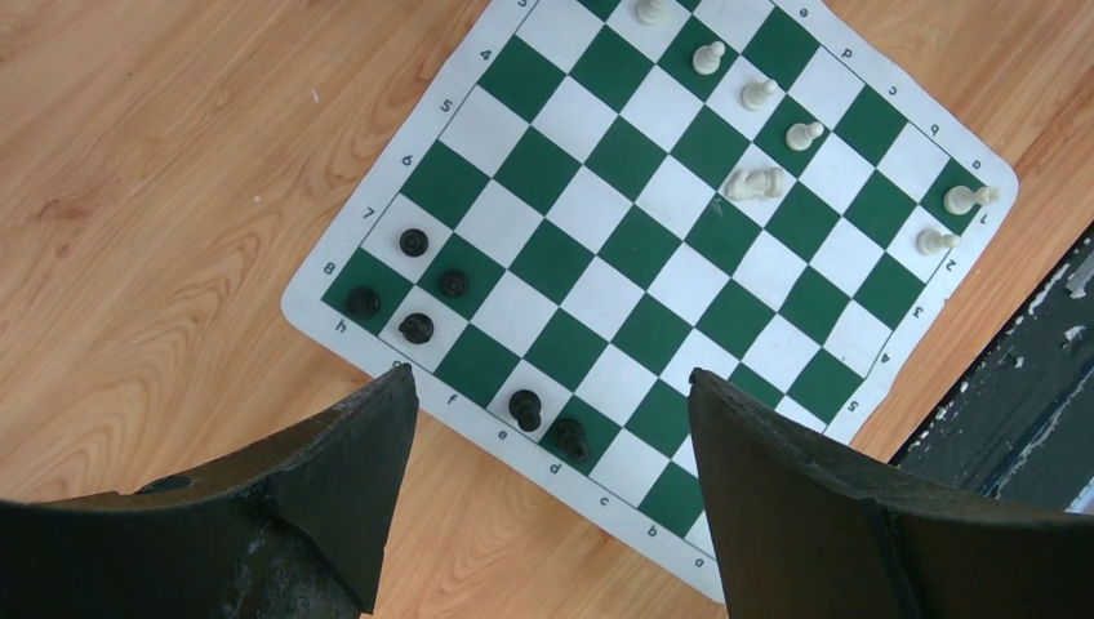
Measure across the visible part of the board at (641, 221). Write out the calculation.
Real size ≈ 33.4 cm
Edge pixels: (434, 81), (888, 388)
Size in the image = sqrt((888 - 434)^2 + (388 - 81)^2) = 548 px
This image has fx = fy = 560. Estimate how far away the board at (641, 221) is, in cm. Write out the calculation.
Depth = focal length * real size / size in the image = 560 * 33.4 / 548 = 34.1 cm
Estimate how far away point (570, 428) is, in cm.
32.2
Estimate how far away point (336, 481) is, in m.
0.093
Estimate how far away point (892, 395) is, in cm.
36.0
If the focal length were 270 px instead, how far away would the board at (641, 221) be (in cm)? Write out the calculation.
Depth = focal length * real size / size in the image = 270 * 33.4 / 548 = 16.5 cm
